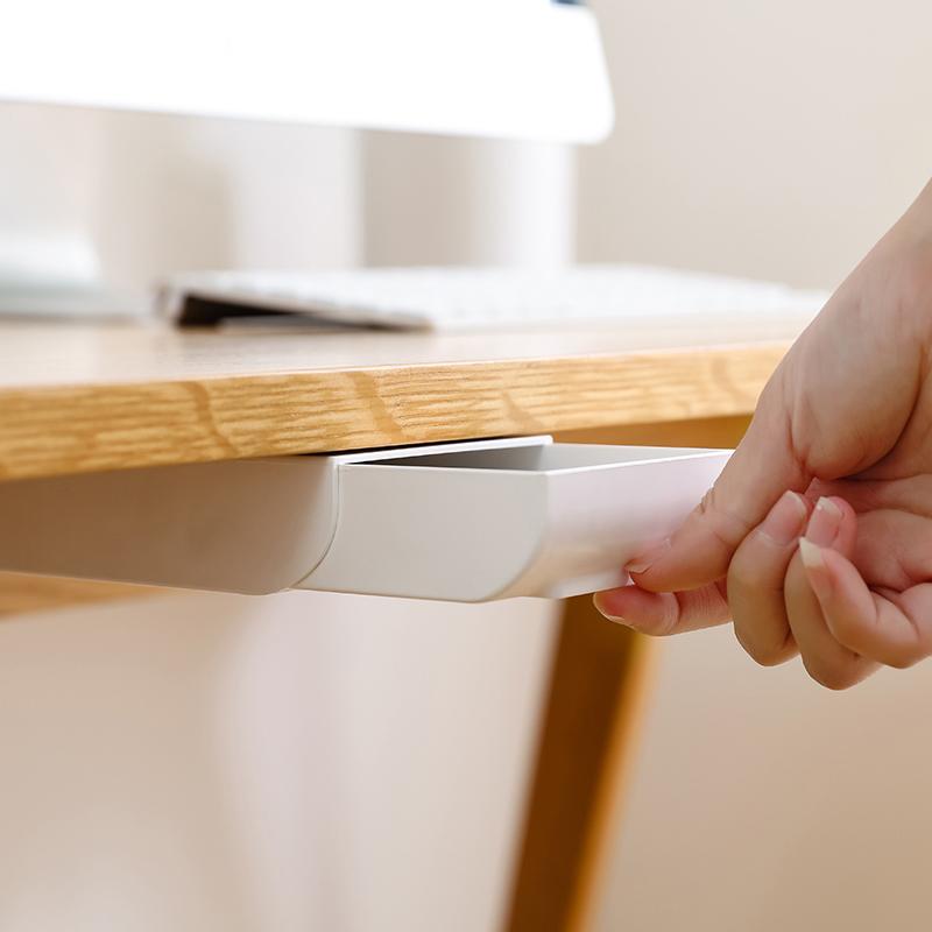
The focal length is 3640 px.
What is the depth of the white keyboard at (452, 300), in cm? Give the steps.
Opposite edges: (158, 304), (820, 296)
Actual size ≈ 21.1 cm
Apparent size = sqrt((820 - 158)^2 + (304 - 296)^2) = 662 px
Depth = focal length * actual size / apparent size = 3640 * 21.1 / 662 = 116.0 cm
